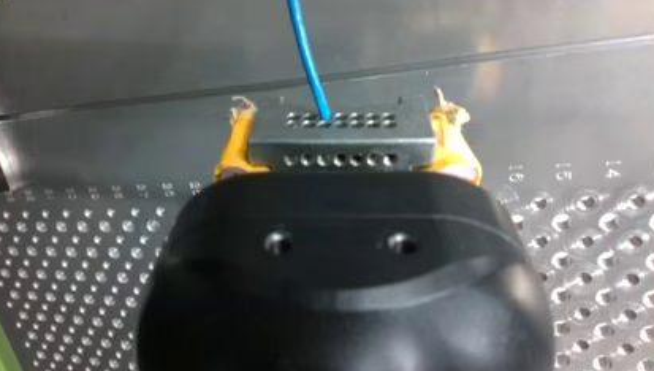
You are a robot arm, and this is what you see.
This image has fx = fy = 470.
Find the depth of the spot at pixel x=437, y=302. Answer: 69mm
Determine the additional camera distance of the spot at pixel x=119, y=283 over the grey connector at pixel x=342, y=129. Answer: 216mm
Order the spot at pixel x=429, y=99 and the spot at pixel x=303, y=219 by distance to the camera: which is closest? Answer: the spot at pixel x=303, y=219
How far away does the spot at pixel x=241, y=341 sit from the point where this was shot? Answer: 68mm
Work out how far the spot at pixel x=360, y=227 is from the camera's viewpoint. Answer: 80mm
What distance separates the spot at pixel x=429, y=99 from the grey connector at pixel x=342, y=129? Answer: 113mm
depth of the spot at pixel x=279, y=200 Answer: 87mm
